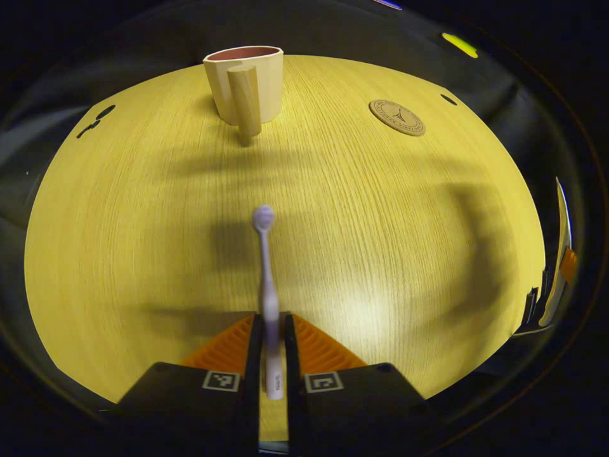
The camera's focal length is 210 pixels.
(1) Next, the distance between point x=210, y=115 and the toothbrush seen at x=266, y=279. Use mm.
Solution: 225
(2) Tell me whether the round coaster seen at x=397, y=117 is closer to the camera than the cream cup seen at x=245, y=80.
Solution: no
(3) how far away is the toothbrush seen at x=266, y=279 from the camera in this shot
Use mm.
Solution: 141
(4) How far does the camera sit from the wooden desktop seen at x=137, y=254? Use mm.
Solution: 135
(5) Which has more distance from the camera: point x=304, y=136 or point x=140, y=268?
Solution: point x=304, y=136
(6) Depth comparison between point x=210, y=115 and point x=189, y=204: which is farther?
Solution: point x=210, y=115
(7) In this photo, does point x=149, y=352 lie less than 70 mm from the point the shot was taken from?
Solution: no
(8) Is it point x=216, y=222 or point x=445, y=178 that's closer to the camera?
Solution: point x=216, y=222
